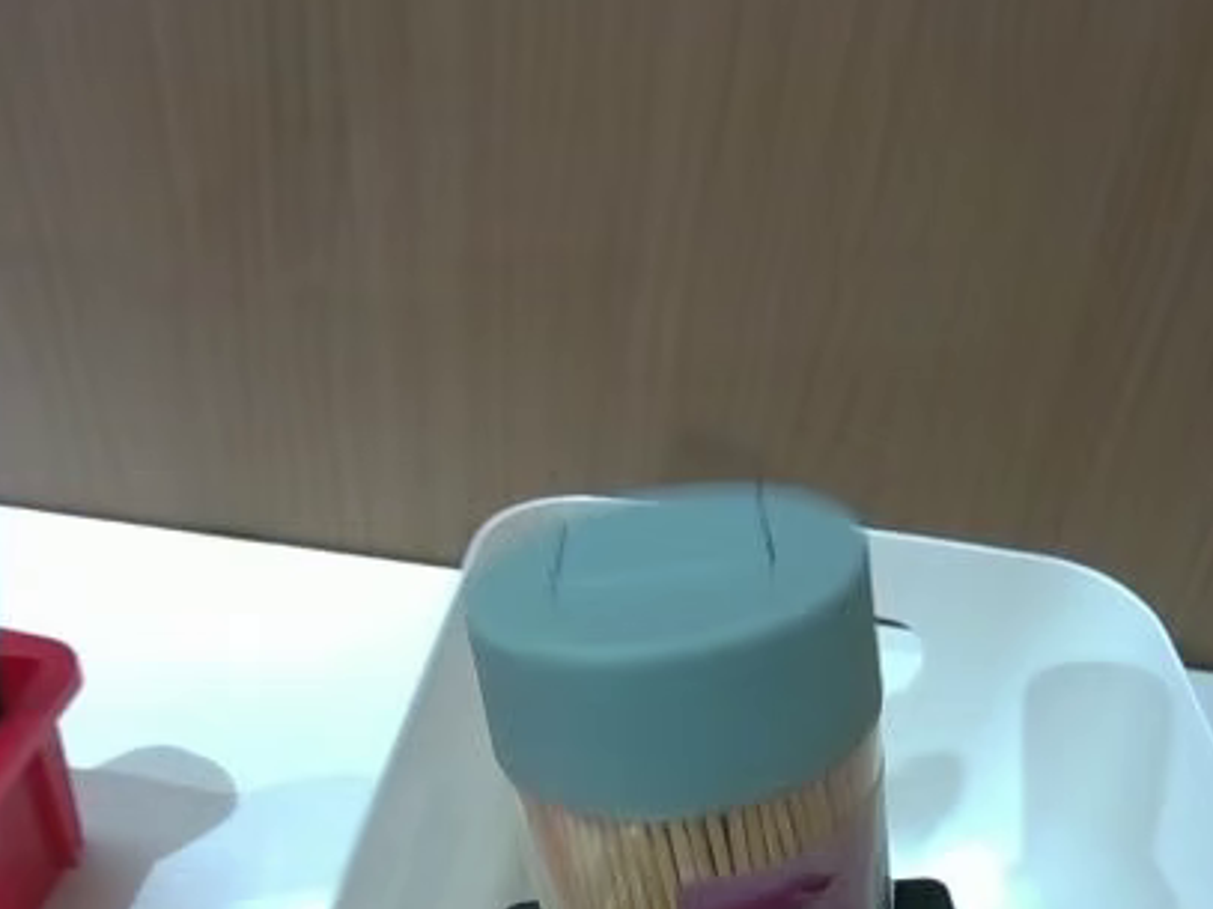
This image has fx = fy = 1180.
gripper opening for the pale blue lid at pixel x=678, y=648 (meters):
0.042
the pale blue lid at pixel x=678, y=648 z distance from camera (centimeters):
11.0
